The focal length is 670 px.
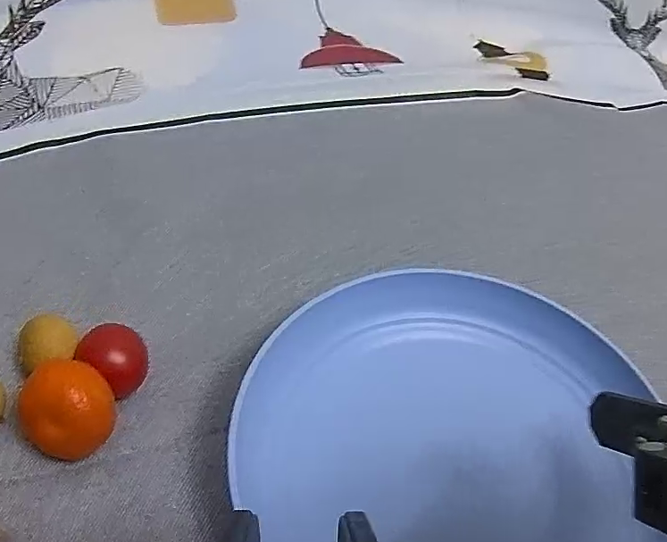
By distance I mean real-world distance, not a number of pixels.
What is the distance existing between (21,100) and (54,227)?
0.131 meters

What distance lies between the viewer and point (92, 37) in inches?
17.23

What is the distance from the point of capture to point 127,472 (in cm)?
23.8

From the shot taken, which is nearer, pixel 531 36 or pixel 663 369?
pixel 663 369

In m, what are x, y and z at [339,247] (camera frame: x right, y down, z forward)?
(0.003, -0.012, 0.342)

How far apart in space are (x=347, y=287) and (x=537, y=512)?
0.410ft

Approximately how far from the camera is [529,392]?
0.290m

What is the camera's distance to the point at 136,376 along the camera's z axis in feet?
0.845

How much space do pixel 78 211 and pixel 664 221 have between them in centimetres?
37.1

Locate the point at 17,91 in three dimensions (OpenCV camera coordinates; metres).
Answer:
(-0.206, -0.126, 0.396)

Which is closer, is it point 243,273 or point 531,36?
point 243,273

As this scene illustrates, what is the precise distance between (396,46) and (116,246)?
29.4cm

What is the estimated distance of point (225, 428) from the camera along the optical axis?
0.260m

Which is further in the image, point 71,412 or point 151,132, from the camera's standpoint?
point 151,132

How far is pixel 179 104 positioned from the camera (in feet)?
1.332

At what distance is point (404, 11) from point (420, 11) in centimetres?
1.5

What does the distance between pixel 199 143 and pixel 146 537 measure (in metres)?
0.237

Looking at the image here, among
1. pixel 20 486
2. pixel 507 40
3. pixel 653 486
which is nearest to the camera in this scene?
pixel 653 486

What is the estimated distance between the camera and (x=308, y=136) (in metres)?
0.404

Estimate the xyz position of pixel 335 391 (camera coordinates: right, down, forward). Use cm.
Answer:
(0.1, 5.0, 27.2)

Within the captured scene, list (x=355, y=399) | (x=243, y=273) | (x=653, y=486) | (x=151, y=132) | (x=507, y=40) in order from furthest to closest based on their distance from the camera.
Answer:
(x=507, y=40), (x=151, y=132), (x=243, y=273), (x=355, y=399), (x=653, y=486)

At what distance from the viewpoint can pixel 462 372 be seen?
0.959 feet

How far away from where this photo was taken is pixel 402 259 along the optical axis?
34.4 cm
